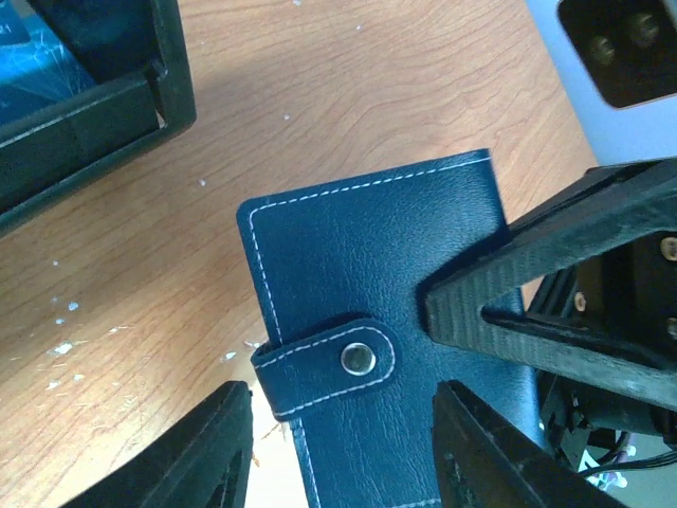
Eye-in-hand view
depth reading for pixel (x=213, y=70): 20.3 centimetres
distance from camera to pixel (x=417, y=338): 12.0 centimetres
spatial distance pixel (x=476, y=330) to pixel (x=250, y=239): 6.8 centimetres
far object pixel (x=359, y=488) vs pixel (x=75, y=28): pixel (x=75, y=28)
